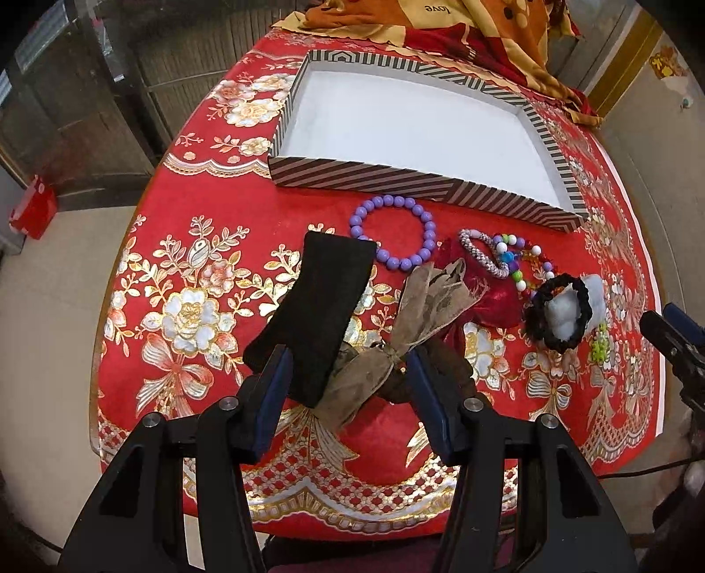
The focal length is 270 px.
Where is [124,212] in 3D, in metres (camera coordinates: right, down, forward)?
(-1.236, -0.420, 1.067)

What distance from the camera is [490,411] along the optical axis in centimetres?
7.0

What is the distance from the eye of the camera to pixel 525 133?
0.289 metres

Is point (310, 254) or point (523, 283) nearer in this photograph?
point (310, 254)

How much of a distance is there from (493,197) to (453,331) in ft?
0.407

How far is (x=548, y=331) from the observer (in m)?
0.182

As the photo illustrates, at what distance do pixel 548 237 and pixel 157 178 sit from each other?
0.406m

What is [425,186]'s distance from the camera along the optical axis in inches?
7.94

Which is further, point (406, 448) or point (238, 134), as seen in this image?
point (238, 134)

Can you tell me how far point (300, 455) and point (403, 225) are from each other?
0.190 meters

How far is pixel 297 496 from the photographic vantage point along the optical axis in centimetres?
14.4

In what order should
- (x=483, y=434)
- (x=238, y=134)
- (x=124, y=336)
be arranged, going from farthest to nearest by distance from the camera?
(x=238, y=134) → (x=124, y=336) → (x=483, y=434)

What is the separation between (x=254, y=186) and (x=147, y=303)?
0.135 metres

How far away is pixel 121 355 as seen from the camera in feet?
0.511

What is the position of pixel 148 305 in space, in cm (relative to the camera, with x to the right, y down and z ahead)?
(-16.0, 1.3, 17.3)

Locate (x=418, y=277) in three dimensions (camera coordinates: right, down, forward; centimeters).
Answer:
(4.1, -0.7, 15.5)

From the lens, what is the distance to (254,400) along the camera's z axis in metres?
0.080

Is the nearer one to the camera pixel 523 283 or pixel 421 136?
pixel 523 283

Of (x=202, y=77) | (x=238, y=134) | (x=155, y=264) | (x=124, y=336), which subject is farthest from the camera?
(x=202, y=77)

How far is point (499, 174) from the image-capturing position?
0.248 m

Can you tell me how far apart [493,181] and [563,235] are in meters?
0.109

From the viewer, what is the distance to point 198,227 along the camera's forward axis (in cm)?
19.9

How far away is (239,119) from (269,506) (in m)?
0.361
